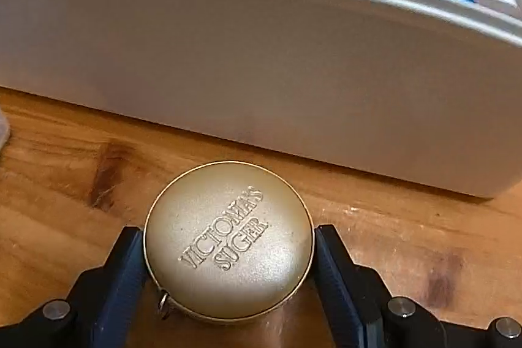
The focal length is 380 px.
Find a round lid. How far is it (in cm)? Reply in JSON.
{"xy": [229, 230], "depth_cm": 10.7}
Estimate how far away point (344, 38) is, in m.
0.083
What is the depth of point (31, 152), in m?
0.150
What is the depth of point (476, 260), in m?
0.116
